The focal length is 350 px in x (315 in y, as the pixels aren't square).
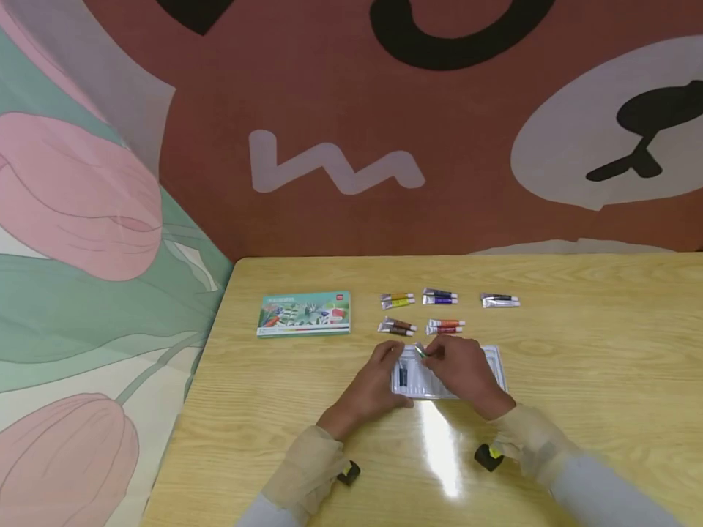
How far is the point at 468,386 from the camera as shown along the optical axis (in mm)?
450

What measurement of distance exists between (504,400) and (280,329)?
1.341ft

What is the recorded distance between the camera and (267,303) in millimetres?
708

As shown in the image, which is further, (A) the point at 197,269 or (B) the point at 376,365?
(A) the point at 197,269

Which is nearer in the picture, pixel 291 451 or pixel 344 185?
pixel 291 451

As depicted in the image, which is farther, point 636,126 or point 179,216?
point 179,216

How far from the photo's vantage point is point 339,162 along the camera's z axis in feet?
1.779

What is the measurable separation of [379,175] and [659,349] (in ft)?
1.858

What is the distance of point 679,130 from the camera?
486 mm

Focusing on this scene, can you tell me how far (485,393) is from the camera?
441 mm

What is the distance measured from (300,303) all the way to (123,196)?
36.0 cm

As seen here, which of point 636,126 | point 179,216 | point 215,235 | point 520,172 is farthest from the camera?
point 215,235

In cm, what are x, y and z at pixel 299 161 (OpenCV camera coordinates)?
(-8.3, -18.2, 55.3)

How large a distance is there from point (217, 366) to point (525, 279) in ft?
2.059

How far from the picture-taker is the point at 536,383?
561mm

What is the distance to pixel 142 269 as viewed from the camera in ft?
1.826

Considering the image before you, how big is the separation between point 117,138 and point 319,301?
1.453ft

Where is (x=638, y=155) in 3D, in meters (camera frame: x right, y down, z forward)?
(0.402, -0.169, 0.482)

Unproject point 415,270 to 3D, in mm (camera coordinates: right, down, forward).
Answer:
(134, 17, 723)

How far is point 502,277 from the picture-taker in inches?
27.03

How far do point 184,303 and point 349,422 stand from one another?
1.276ft

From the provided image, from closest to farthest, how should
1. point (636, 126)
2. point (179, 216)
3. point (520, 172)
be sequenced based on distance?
point (636, 126) < point (520, 172) < point (179, 216)

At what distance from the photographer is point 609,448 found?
0.491m
